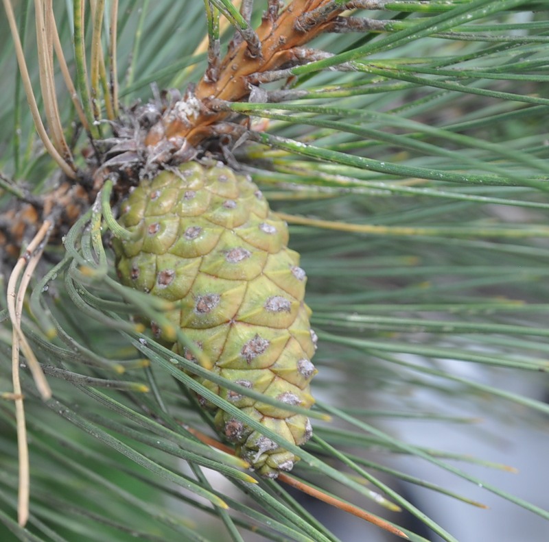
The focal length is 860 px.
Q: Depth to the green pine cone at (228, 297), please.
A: 16.8 cm.
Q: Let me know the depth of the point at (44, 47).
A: 16.4 cm.
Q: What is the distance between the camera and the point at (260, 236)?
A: 17.6 cm.
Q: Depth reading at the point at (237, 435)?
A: 16.7 cm.
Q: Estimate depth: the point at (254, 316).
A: 16.9 cm.
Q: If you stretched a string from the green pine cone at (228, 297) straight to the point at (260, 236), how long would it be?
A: 1.5 cm.
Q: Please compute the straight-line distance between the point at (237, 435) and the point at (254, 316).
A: 2.3 cm.
